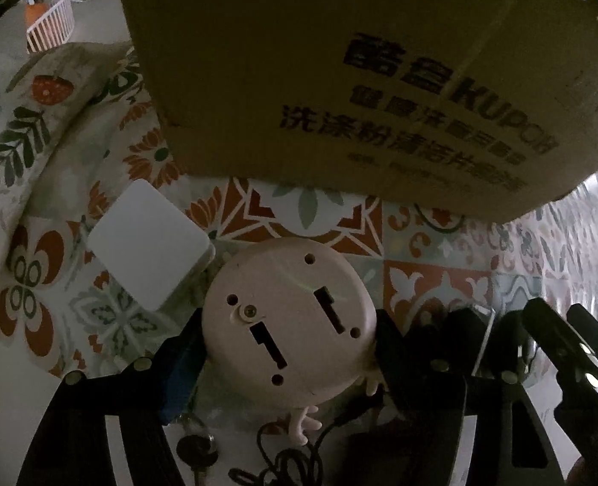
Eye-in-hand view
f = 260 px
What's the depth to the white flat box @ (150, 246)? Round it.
10 cm

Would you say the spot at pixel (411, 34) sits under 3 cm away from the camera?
no

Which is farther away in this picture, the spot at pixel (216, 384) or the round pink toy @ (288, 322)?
the spot at pixel (216, 384)

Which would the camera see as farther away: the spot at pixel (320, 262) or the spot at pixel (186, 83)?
the spot at pixel (320, 262)

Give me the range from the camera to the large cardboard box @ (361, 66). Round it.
6 cm

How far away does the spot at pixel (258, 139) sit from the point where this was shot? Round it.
10 cm

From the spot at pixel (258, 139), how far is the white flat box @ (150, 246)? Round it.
7 cm

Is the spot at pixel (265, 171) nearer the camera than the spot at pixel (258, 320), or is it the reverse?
the spot at pixel (258, 320)

